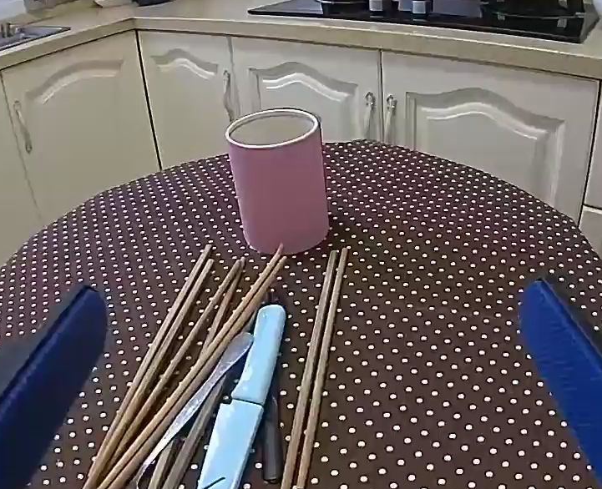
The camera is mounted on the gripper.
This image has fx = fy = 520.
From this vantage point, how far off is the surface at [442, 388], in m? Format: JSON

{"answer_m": 0.327}

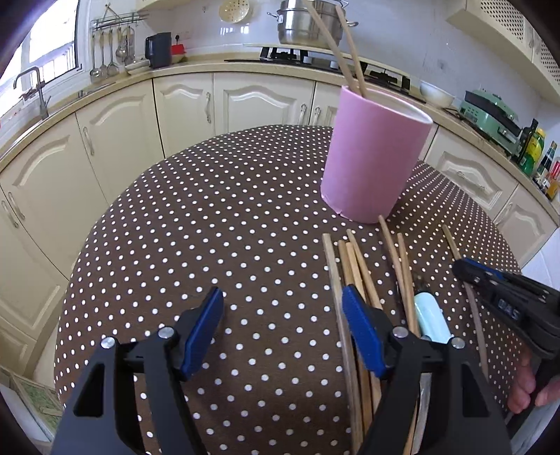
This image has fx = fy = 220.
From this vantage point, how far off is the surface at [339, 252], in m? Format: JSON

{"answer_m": 0.170}

